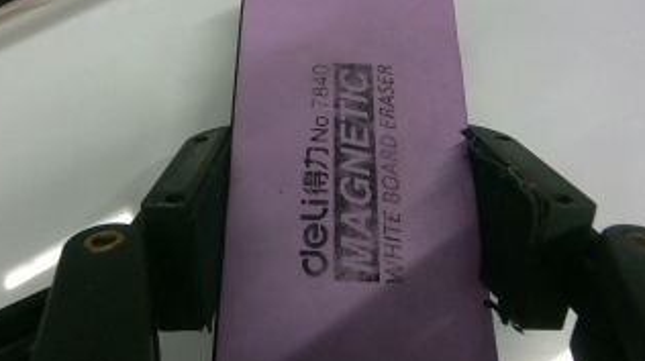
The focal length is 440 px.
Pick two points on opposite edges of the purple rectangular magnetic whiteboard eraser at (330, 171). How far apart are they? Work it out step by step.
Real span ≈ 4.5 cm
Opposite edges: (231, 171), (468, 171)
Apparent span = 468 - 231 = 237 px
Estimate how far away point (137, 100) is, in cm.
12.6
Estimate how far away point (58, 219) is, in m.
0.114
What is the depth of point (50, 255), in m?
0.111
